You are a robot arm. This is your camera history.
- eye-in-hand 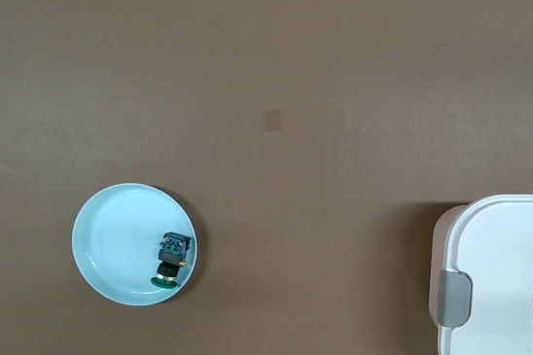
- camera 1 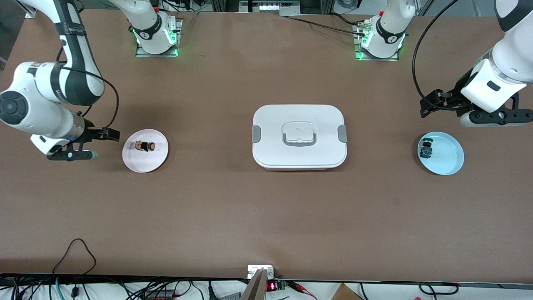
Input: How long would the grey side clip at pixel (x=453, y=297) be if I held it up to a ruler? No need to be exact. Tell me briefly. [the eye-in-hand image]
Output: 7 centimeters or so.
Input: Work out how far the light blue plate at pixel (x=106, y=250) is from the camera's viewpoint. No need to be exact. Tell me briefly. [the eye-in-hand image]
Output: The camera is 57 centimeters from the light blue plate at pixel (x=106, y=250).
